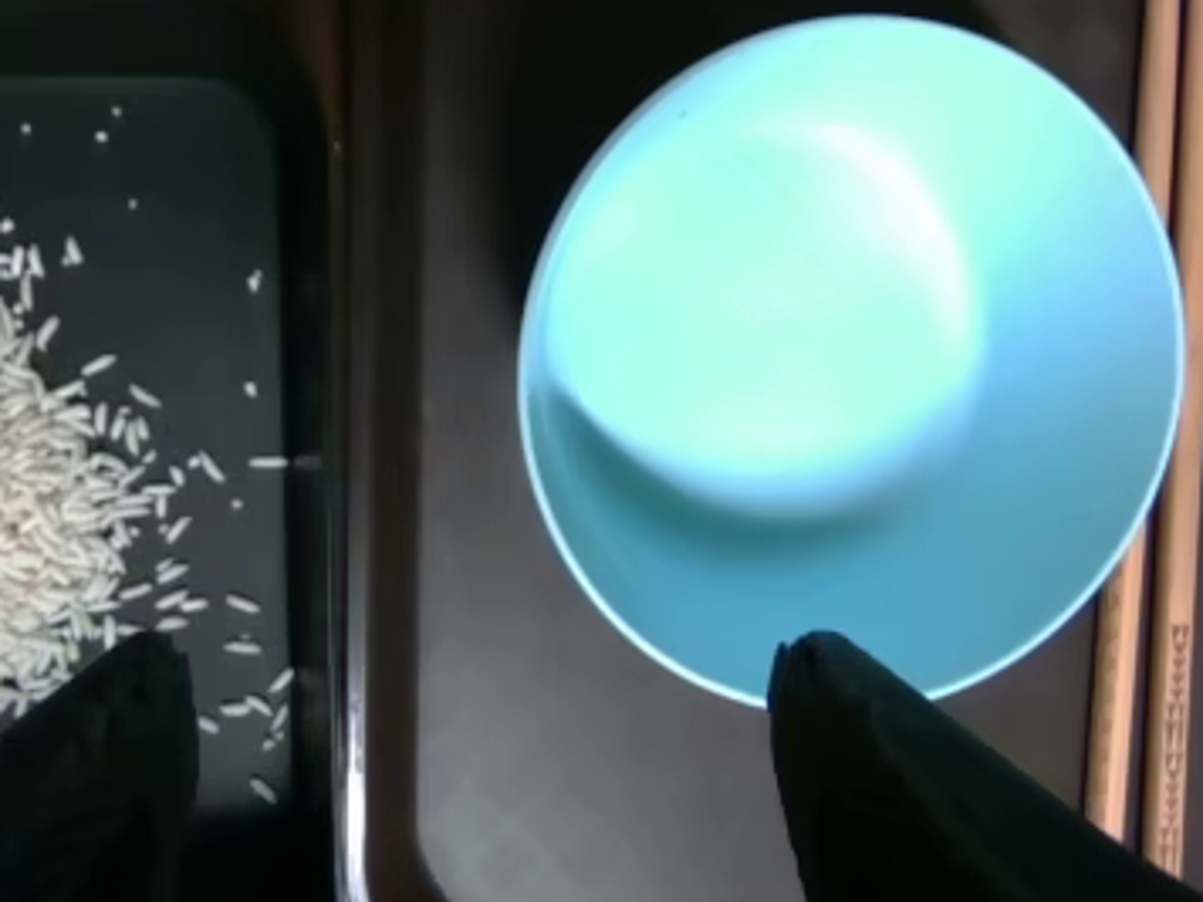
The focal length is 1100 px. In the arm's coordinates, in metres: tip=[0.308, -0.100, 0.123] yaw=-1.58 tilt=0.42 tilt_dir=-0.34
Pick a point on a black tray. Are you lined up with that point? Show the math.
Black tray: at (187, 197)
Going straight down, the gripper lands at: (381, 433)
Offset right in the image: about -0.038 m
Offset up in the image: about 0.047 m
Image right, in the arm's axes = (cos(yaw), sin(yaw)) = (cos(-1.58), sin(-1.58)) = (-0.009, -1.000)
Image up, in the arm's axes = (-sin(yaw), cos(yaw)) = (1.000, -0.009)
Move = offset right * image right + offset up * image up = -0.038 * (-0.009, -1.000) + 0.047 * (1.000, -0.009) = (0.047, 0.038) m
Goal = tip + move = (0.308, -0.100) + (0.047, 0.038) = (0.355, -0.062) m
Distance to move = sqrt(0.047^2 + 0.038^2) = 0.060 m
Lined up (within 0.02 m)? 0.060 >= 0.02, so no
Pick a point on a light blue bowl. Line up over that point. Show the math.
Light blue bowl: at (849, 386)
Going straight down, the gripper lands at: (381, 433)
Offset right in the image: about 0.098 m
Offset up in the image: about 0.010 m
Image right, in the arm's axes = (cos(yaw), sin(yaw)) = (cos(-1.58), sin(-1.58)) = (-0.009, -1.000)
Image up, in the arm's axes = (-sin(yaw), cos(yaw)) = (1.000, -0.009)
Move = offset right * image right + offset up * image up = 0.098 * (-0.009, -1.000) + 0.010 * (1.000, -0.009) = (0.009, -0.098) m
Goal = tip + move = (0.308, -0.100) + (0.009, -0.098) = (0.317, -0.198) m
Distance to move = sqrt(0.009^2 + (-0.098)^2) = 0.098 m
Already lined up (within 0.02 m)? 0.098 >= 0.02, so no
